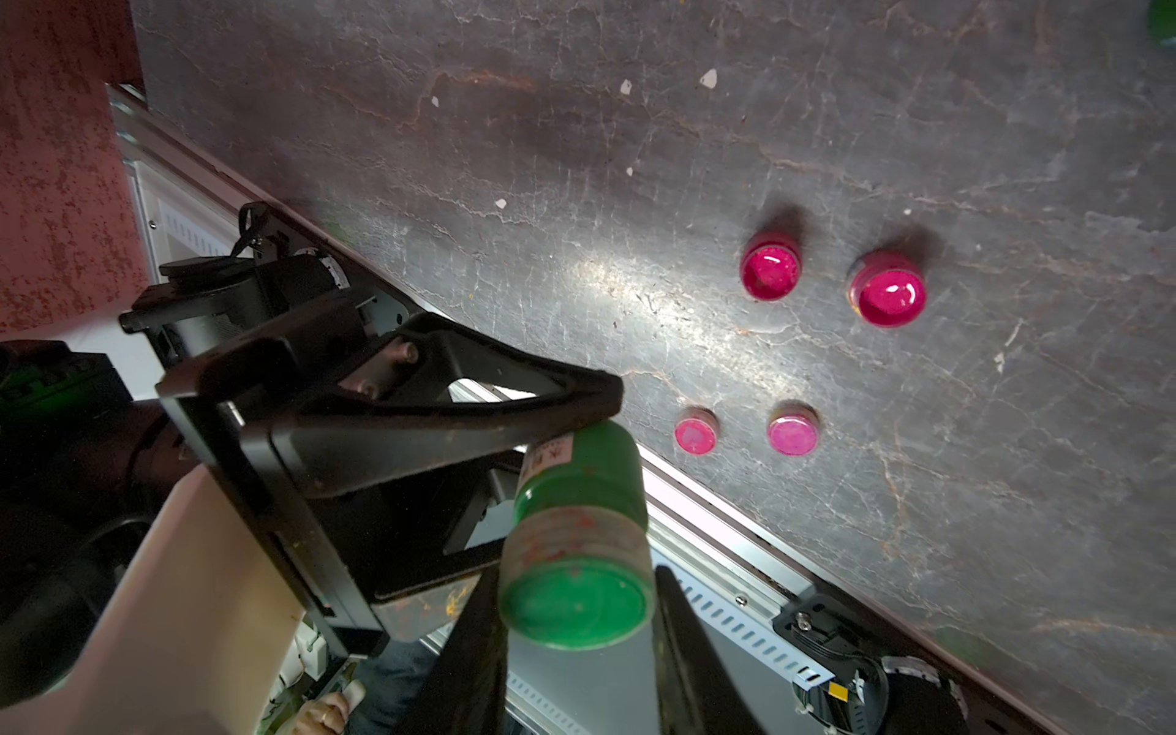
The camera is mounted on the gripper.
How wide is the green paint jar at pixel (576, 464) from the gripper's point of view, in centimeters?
3.0 centimeters
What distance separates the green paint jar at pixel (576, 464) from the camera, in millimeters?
96 millimeters
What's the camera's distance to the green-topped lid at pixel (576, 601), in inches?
3.2 inches
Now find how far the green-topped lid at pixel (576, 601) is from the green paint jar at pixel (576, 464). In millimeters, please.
26 millimeters
